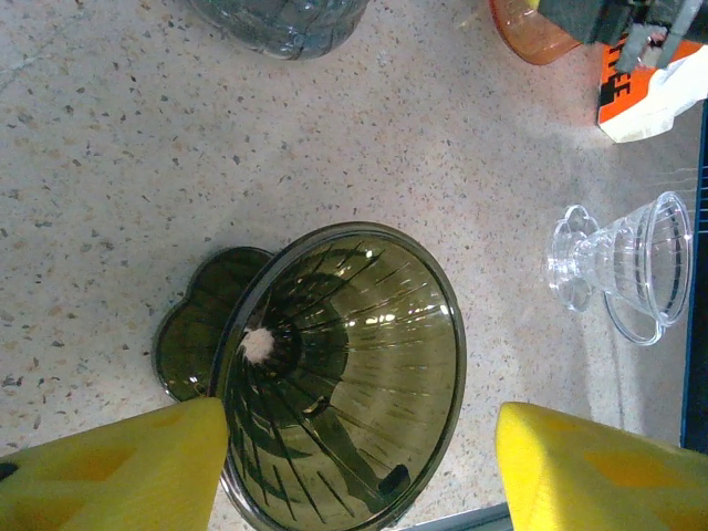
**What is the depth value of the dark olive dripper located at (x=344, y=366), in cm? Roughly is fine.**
It's about 20 cm away.

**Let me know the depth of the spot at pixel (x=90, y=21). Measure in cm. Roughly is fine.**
About 16 cm from the camera.

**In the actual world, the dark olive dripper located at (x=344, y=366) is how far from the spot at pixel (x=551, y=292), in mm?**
approx 262 mm

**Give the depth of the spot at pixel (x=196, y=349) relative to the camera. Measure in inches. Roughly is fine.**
I'd say 7 in.

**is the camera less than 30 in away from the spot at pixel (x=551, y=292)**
Yes

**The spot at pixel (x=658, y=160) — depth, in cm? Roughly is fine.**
The spot at pixel (x=658, y=160) sits about 55 cm away.

